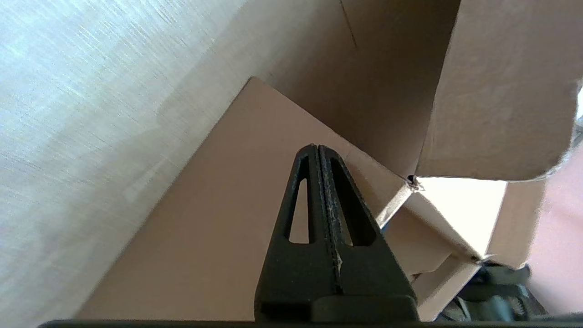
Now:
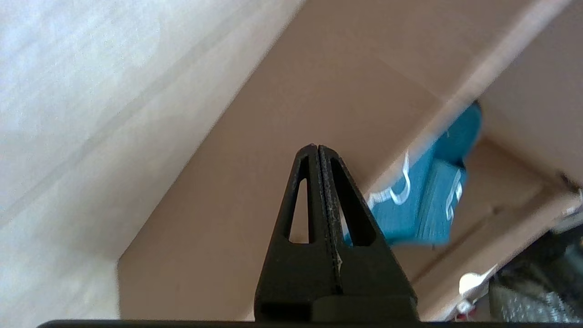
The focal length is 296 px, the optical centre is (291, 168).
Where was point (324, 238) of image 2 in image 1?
on the gripper
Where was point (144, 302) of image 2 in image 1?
out of view
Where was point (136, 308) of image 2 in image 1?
out of view
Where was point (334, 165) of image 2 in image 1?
on the gripper
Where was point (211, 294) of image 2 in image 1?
out of view
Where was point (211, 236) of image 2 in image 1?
out of view
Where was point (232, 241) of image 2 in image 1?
out of view
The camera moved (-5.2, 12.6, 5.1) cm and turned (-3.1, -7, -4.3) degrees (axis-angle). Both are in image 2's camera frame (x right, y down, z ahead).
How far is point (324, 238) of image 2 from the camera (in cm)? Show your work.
In image 1: it moves with the camera, so can't triangulate
Estimated depth ≈ 8.1 cm
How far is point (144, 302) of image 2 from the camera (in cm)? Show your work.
In image 1: out of view, so can't triangulate
Estimated depth ≈ 20.6 cm
